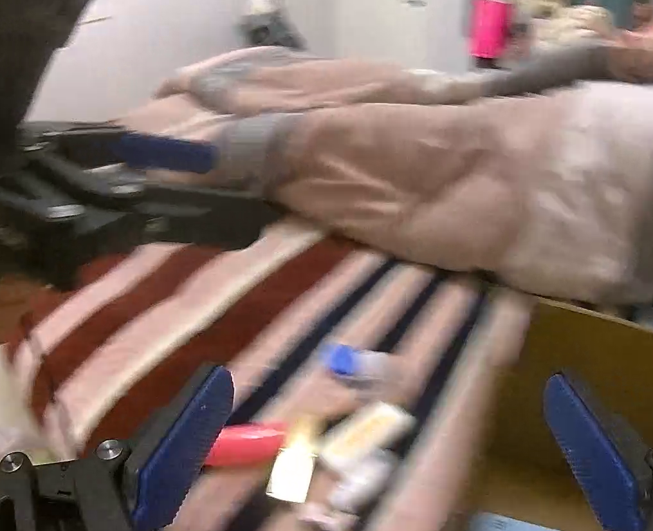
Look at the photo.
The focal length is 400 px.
distance from the yellow-labelled packet at (369, 428) to the open cardboard box at (610, 372)? Reply in plain English. -> Somewhere around 20.0 cm.
Tell me how far it is between the blue-capped bottle at (354, 362) and the pink tube at (248, 443). Reply in plain English. -> Just about 13.3 cm.
Distance, the point at (504, 44) to the point at (417, 282)? Reply in plain English. -> Somewhere around 241.3 cm.
In this image, which is closer: the pink tube at (248, 443) or the open cardboard box at (610, 372)? Reply in plain English. -> It looks like the open cardboard box is nearer.
Find the depth of the blue-capped bottle at (354, 362). Reply in plain English. -> Roughly 38.0 cm.
